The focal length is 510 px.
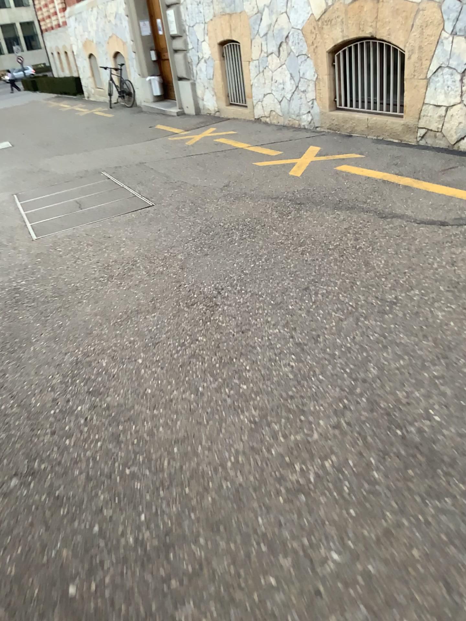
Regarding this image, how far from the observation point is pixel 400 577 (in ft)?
4.50

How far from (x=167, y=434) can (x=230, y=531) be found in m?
0.55

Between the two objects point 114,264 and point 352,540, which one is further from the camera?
point 114,264

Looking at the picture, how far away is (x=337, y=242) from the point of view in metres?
3.49

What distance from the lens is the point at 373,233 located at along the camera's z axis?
139 inches

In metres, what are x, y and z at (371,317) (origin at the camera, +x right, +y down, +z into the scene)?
(0.69, 0.07, 2.56)

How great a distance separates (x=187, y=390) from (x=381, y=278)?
1.32 meters

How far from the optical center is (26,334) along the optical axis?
308cm

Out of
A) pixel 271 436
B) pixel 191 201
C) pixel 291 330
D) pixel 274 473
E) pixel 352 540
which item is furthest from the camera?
pixel 191 201

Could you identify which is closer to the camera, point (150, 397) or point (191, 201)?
point (150, 397)

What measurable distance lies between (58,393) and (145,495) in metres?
0.89

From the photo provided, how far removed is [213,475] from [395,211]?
8.82ft

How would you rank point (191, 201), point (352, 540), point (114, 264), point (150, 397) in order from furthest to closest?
point (191, 201), point (114, 264), point (150, 397), point (352, 540)

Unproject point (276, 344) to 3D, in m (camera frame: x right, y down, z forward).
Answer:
(0.22, 0.20, 2.50)

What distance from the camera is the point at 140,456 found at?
1964mm

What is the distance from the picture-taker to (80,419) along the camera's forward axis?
224cm

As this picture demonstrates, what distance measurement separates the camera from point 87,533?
1684 millimetres

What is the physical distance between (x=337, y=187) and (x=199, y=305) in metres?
2.21

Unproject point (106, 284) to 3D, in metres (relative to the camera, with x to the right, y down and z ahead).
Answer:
(-0.87, -0.14, 3.56)

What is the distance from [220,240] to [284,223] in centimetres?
52

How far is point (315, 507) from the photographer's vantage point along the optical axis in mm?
1616

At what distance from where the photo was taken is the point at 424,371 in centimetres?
212

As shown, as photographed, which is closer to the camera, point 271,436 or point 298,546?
point 298,546
